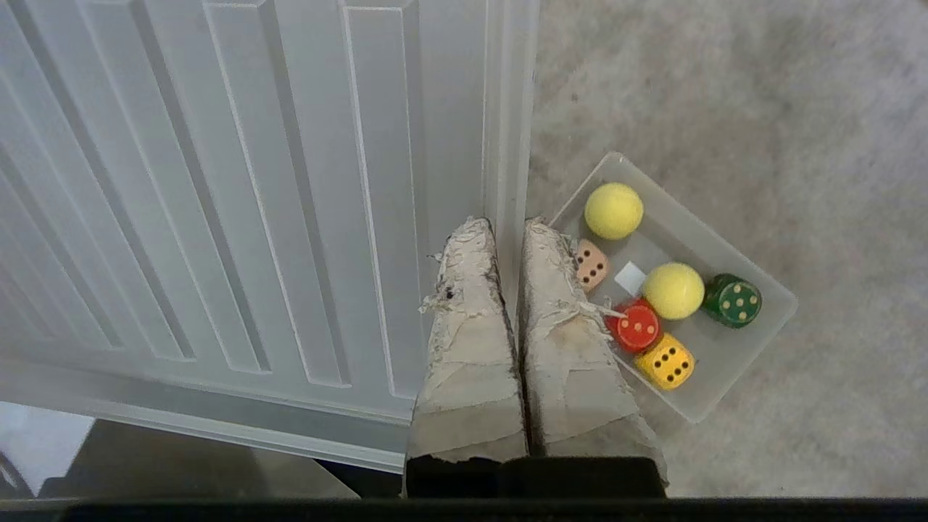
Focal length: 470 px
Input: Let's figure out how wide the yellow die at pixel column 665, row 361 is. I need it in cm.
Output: About 5.3 centimeters, judging by the image.
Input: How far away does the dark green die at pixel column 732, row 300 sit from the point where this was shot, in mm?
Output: Estimated at 512 millimeters.
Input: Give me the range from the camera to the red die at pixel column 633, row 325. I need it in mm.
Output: 515 millimeters from the camera.
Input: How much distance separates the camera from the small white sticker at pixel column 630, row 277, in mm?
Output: Estimated at 564 millimeters.
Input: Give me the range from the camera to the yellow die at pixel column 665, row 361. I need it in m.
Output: Looks like 0.515 meters.
